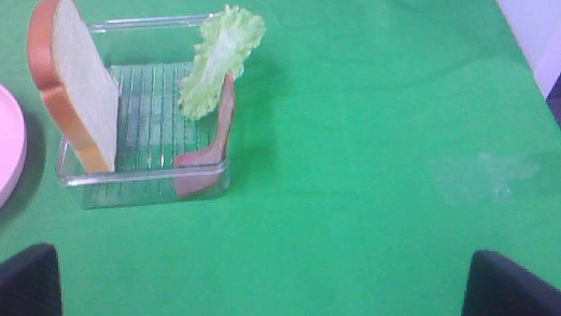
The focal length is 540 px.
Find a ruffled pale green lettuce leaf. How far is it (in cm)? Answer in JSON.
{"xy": [234, 30], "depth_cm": 48.7}
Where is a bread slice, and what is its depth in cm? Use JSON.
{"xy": [70, 76], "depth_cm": 40.8}
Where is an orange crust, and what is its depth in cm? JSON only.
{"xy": [40, 40], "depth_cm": 37.9}
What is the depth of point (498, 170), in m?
0.468
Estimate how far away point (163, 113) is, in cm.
51.4
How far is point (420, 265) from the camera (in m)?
0.411
